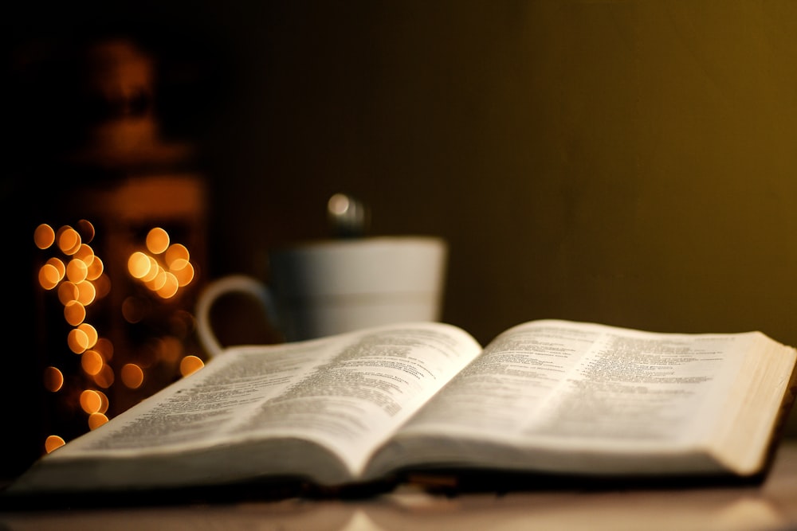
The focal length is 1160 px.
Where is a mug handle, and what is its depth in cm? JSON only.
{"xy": [226, 289], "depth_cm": 56.5}
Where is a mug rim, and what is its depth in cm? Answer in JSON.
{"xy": [358, 242], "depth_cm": 54.3}
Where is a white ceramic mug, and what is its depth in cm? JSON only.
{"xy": [339, 286], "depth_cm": 54.1}
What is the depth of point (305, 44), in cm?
70.2
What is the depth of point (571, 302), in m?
0.593
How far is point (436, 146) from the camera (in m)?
0.648
